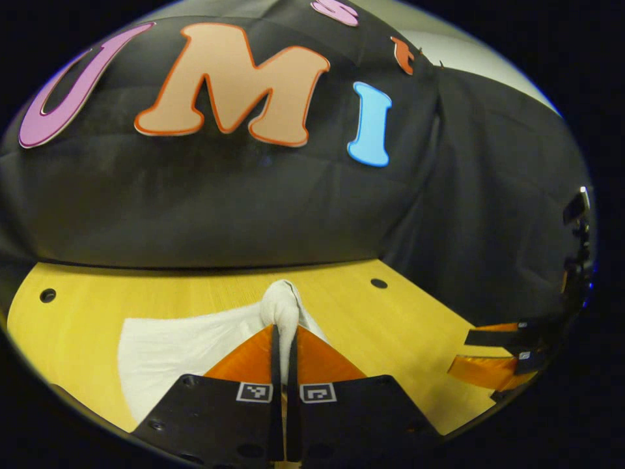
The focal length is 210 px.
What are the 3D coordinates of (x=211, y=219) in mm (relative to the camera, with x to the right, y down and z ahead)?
(-187, -33, 355)

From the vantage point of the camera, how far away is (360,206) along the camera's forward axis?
516 mm

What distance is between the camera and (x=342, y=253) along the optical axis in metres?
0.564

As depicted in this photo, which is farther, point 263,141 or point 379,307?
point 379,307

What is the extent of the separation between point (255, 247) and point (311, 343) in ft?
1.136

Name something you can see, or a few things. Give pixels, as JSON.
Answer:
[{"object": "white trousers", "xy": [177, 348]}]

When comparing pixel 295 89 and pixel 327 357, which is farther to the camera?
pixel 295 89

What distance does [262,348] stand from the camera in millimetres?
99

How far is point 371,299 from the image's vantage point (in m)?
0.448

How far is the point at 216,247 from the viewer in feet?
1.281

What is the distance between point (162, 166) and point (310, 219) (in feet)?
1.076

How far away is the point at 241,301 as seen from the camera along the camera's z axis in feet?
1.219

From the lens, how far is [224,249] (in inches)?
15.78

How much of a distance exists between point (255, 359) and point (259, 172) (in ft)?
1.119

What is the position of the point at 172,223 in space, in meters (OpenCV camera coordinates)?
(-0.254, -0.025, 0.320)

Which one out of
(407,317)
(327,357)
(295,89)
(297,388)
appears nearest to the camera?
(297,388)

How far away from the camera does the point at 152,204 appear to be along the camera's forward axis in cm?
28.1

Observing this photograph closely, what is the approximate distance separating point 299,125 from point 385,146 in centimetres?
24.8
